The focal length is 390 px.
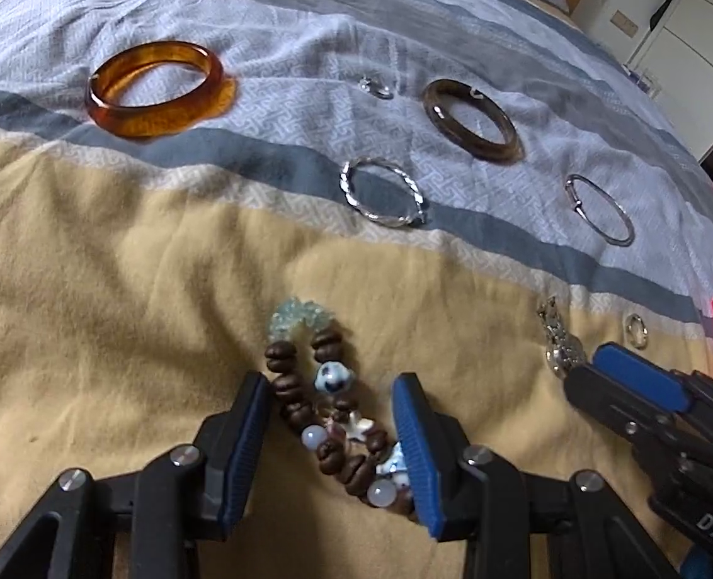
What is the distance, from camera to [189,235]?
12.3 centimetres

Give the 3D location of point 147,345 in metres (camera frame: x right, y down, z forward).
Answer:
(-0.060, 0.016, 0.099)

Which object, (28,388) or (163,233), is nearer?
(28,388)

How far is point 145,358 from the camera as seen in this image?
97 millimetres

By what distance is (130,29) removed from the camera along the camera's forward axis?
17.4 centimetres

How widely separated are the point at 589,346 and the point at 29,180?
10.27 inches

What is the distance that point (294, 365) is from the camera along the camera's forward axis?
0.11 meters

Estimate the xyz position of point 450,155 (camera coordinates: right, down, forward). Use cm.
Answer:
(5.3, -7.5, 20.5)

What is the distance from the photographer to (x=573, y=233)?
21.2 cm

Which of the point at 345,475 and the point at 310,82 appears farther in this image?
the point at 310,82

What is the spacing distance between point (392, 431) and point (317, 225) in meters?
0.08

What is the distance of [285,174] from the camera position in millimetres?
152

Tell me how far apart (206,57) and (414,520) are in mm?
225

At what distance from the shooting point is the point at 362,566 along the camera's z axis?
83 millimetres

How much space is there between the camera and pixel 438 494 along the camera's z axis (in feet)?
0.23

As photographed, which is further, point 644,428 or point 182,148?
point 182,148

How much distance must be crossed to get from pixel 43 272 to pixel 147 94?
0.11m
